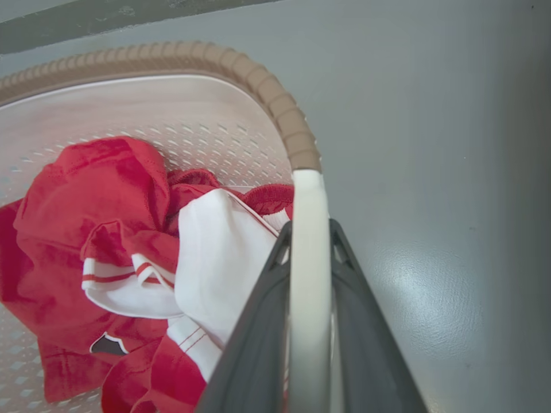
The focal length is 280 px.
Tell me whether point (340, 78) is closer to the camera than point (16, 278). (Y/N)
N

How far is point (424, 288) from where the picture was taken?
198 millimetres

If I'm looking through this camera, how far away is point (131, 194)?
190 millimetres

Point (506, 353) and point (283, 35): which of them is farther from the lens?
point (283, 35)

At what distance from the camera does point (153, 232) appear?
184 millimetres

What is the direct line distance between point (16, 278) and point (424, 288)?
297 millimetres

